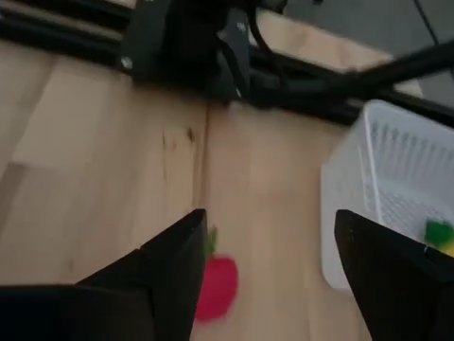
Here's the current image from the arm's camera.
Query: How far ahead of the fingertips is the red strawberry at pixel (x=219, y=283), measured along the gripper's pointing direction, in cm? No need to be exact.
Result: 7 centimeters
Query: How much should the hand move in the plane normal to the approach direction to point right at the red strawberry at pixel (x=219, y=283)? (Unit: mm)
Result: left by 27 millimeters; down by 81 millimeters
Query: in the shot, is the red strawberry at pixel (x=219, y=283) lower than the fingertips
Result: yes
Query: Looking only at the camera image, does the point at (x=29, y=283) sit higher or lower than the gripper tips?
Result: lower
